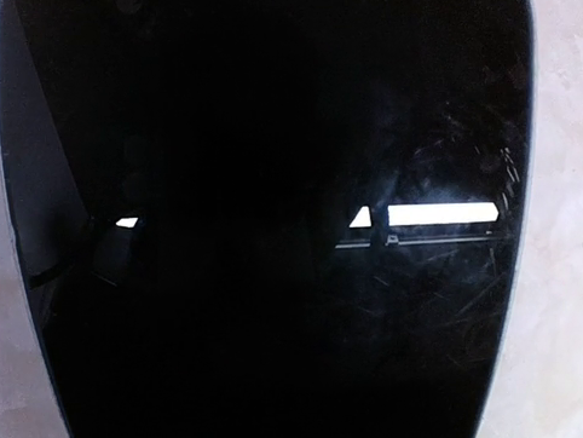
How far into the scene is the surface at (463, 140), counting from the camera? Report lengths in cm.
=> It's 5.5 centimetres away.
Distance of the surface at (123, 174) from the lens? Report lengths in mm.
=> 51 millimetres, roughly.
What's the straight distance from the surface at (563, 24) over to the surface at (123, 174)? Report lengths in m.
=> I get 0.196 metres.
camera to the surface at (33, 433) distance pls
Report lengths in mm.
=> Its depth is about 88 millimetres.
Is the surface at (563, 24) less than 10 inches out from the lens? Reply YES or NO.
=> YES
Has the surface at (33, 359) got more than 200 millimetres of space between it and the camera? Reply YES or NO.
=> NO
